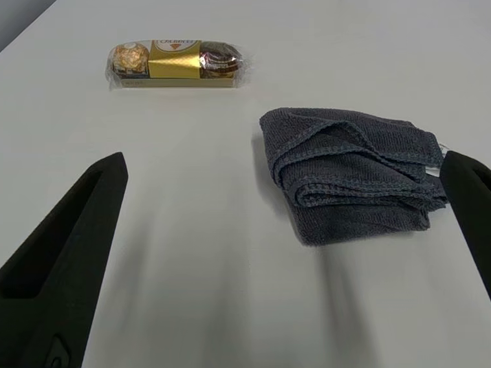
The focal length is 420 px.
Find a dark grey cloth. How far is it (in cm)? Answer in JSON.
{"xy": [347, 156], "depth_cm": 23.5}
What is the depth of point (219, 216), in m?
0.254
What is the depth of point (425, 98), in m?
0.363
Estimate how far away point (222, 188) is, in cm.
27.4
